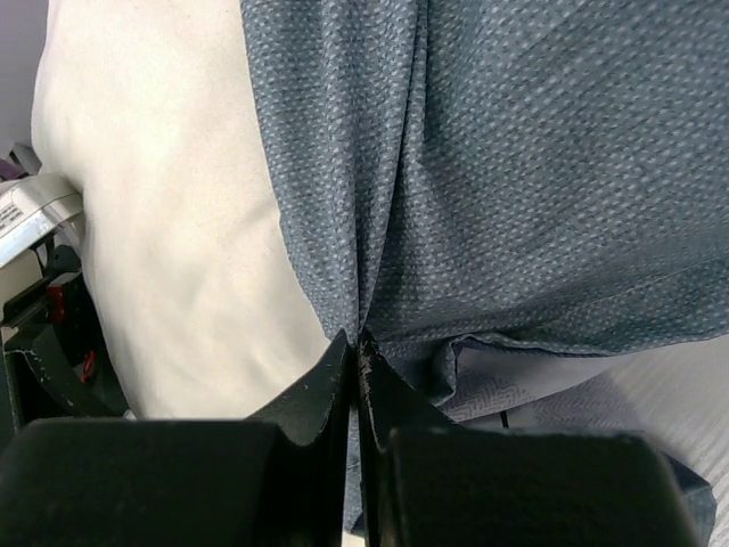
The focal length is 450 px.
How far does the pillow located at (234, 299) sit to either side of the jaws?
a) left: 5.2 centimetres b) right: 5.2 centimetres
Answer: a
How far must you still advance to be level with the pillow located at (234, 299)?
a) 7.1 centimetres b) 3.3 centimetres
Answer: b
